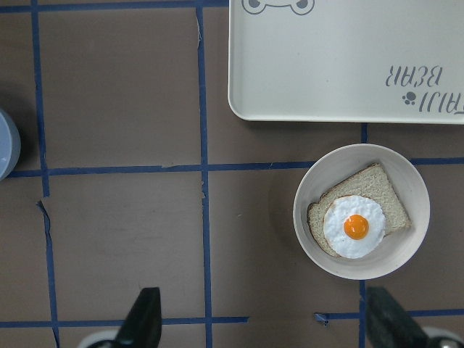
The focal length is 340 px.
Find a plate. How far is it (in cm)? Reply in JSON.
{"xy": [345, 161], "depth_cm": 49.0}
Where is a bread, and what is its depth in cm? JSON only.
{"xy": [370, 183], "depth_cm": 48.8}
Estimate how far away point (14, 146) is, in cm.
45.7
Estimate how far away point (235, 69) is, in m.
0.49
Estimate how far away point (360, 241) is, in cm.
48.5
